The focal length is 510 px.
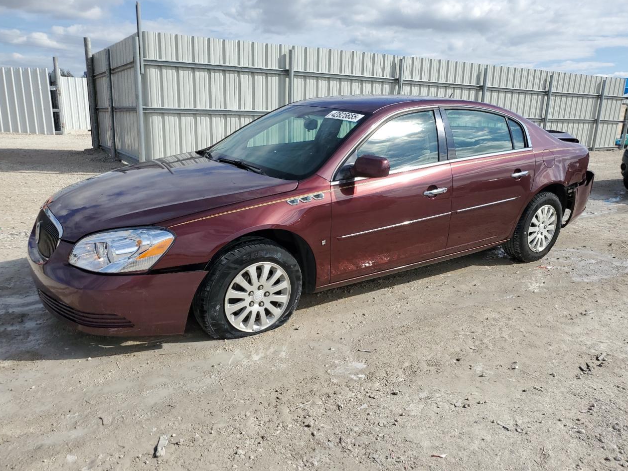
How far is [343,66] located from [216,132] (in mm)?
3751

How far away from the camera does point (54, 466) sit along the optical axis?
2.33 metres

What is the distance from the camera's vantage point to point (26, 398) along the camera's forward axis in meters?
2.82

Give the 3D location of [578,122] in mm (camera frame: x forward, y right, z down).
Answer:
(18871, 9853, -4209)

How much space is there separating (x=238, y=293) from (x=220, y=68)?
9019 mm

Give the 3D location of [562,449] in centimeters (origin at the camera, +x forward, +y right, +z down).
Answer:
(252, 123, 106)

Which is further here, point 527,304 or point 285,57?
point 285,57

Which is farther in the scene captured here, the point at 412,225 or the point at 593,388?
the point at 412,225

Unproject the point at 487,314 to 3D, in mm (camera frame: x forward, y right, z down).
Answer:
(4117, 1404, 638)

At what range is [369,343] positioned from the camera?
3.58 metres

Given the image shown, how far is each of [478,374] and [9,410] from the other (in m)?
2.71

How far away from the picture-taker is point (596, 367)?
10.9 feet

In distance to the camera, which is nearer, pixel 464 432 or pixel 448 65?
pixel 464 432

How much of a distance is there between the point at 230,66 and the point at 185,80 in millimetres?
1078

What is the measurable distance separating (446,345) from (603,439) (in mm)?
1154

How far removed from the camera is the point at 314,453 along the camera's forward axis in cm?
245

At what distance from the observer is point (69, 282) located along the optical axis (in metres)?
2.99

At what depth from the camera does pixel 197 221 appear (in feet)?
10.4

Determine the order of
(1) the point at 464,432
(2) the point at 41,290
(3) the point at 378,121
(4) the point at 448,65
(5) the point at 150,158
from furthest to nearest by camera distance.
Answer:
(4) the point at 448,65, (5) the point at 150,158, (3) the point at 378,121, (2) the point at 41,290, (1) the point at 464,432

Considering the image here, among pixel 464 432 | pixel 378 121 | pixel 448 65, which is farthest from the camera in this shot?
pixel 448 65

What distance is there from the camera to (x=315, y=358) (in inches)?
132

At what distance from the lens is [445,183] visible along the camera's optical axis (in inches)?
167

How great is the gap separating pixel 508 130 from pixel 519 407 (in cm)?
294
